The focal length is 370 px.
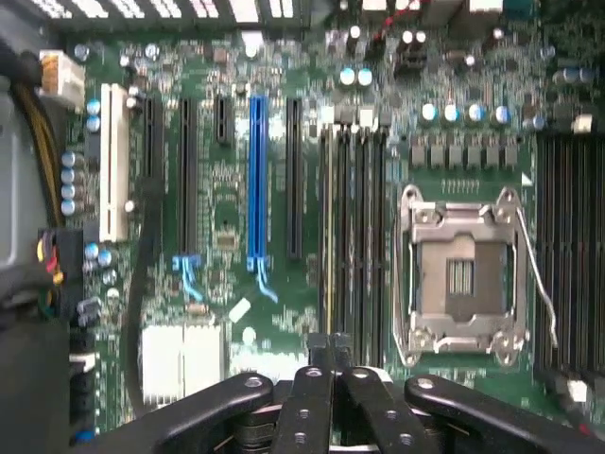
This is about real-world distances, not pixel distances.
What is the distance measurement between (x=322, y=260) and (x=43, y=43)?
0.662 feet

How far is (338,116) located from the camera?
204mm

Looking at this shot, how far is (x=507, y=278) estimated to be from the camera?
0.692 feet

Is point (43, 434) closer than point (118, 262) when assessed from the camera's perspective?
Yes

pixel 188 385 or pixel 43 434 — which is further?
pixel 188 385

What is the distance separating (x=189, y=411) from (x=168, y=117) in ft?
0.582

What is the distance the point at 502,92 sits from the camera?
0.699 ft

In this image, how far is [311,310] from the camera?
216 mm

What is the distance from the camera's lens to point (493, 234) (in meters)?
0.208

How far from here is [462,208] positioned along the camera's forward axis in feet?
0.688

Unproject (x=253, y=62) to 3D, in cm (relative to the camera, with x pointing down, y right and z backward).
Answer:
(-9.8, -2.8, -21.6)

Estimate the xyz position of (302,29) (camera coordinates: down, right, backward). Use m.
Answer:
(-0.118, 0.000, -0.215)

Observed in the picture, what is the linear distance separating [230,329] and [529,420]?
0.163 meters

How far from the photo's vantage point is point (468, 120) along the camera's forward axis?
210 mm

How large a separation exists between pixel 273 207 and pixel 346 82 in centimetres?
8.1

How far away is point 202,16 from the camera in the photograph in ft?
0.668

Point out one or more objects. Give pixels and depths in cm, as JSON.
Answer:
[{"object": "motherboard", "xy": [285, 285], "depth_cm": 21.6}]
